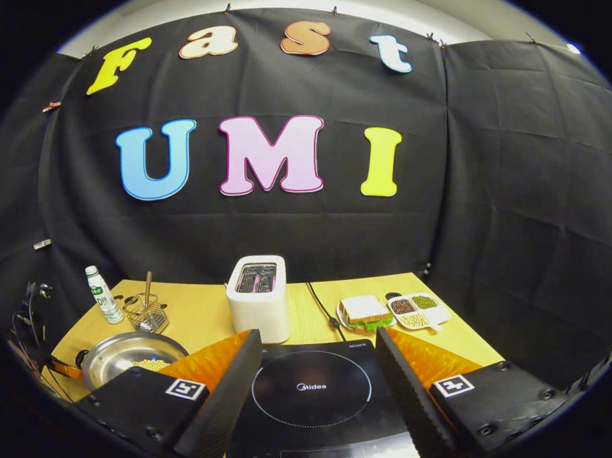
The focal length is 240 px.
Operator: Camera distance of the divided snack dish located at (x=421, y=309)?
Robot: 55.8 cm
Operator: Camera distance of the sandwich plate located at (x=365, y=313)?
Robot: 53.6 cm
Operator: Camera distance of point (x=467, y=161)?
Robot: 80.6 cm
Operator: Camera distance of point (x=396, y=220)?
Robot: 94.8 cm
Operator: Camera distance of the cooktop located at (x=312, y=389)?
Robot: 31.3 cm
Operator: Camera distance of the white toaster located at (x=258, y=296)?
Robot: 45.6 cm
